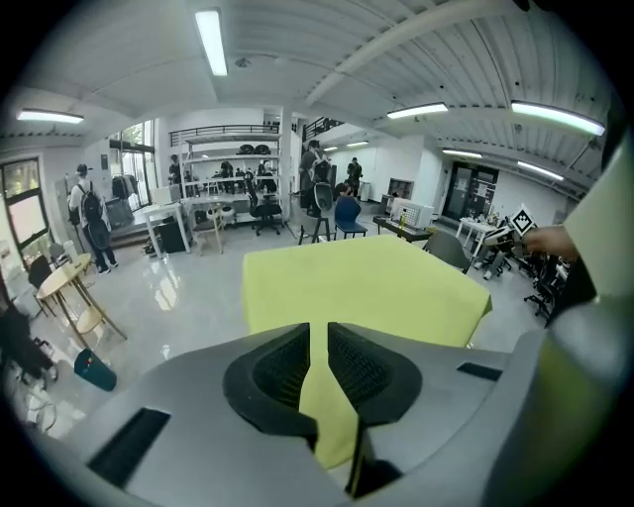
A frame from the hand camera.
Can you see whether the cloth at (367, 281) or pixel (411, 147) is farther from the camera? Pixel (411, 147)
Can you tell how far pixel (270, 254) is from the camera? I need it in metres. 0.6 meters
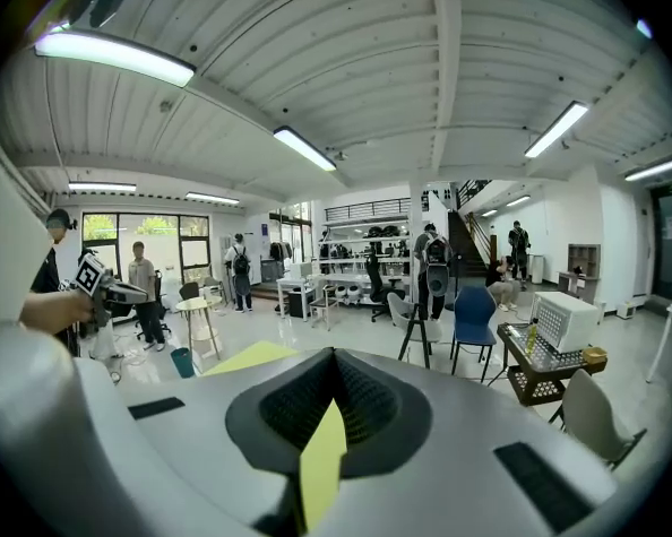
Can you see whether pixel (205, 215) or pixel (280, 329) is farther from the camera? Pixel (205, 215)
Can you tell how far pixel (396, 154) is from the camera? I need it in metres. 3.1 meters
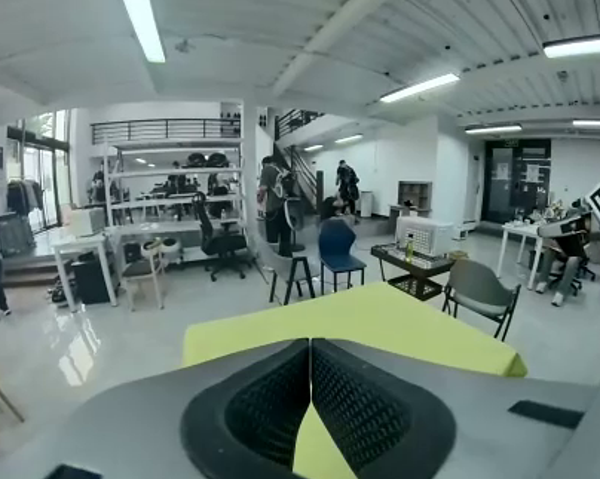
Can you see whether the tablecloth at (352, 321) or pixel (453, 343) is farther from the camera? The tablecloth at (352, 321)
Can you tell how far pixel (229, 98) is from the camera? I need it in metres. 3.8 meters
